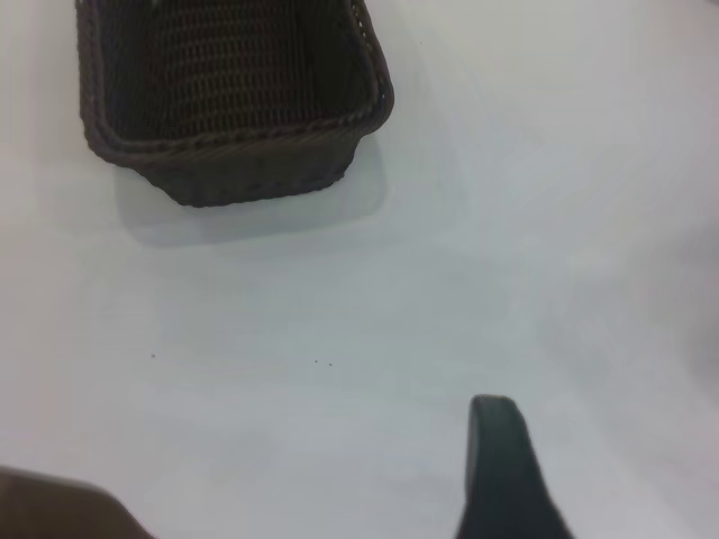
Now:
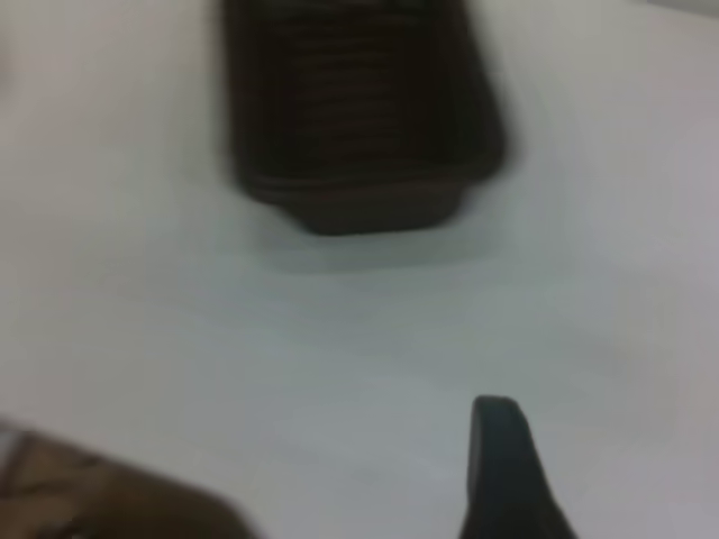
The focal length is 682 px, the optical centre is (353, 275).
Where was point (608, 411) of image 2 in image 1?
[481, 348]
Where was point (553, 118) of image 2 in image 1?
[408, 78]
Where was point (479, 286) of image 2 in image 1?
[349, 243]
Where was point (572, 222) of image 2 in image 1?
[434, 175]
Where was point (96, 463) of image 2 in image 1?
out of view
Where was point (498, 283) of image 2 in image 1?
[367, 238]
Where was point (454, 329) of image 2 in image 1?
[327, 286]
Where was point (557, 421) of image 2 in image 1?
[434, 364]
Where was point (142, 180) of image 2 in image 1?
out of view
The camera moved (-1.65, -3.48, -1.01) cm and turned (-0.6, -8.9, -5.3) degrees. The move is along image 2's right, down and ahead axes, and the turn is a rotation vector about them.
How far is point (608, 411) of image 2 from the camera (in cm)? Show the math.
Match in image 1: (481, 348)
Lens distortion: small
With the camera's turn undone = (481, 348) rotated by (0.6, 8.9, 5.3) degrees = (587, 361)
Parallax in y = 361 − 411 = -50 px
Pixels from centre = 361 − 275 = 86 px
Depth = (focal length × move down − pixels from centre × move ahead) ÷ parallax = (682 × (-3.48) − 86 × (-1.01)) ÷ (-50) = (-2373.36 − (-86.86)) ÷ (-50) = -2286.5 ÷ (-50) = 45.7 cm
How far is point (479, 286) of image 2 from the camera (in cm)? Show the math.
Match in image 1: (349, 243)
Lens distortion: small
With the camera's turn undone = (349, 243) rotated by (0.6, 8.9, 5.3) degrees = (459, 240)
Parallax in y = 240 − 286 = -46 px
Pixels from centre = 240 − 275 = -35 px
Depth = (focal length × move down − pixels from centre × move ahead) ÷ parallax = (682 × (-3.48) − (-35) × (-1.01)) ÷ (-46) = (-2373.36 − 35.35) ÷ (-46) = -2408.71 ÷ (-46) = 52.4 cm
